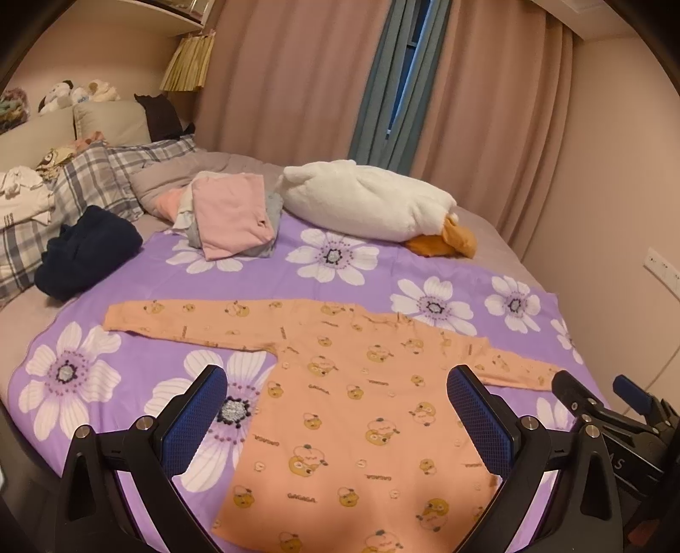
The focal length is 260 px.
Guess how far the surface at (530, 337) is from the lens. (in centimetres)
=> From the lens, the surface at (530, 337) is about 60.9 centimetres away.
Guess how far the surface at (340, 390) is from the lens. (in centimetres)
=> From the lens, the surface at (340, 390) is about 37.1 centimetres away.
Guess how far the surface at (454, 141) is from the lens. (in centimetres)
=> From the lens, the surface at (454, 141) is about 117.8 centimetres away.
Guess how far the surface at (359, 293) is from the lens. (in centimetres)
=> From the lens, the surface at (359, 293) is about 61.9 centimetres away.
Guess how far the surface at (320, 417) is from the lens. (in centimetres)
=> From the lens, the surface at (320, 417) is about 32.4 centimetres away.
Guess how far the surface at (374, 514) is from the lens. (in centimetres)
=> From the lens, the surface at (374, 514) is about 22.2 centimetres away.
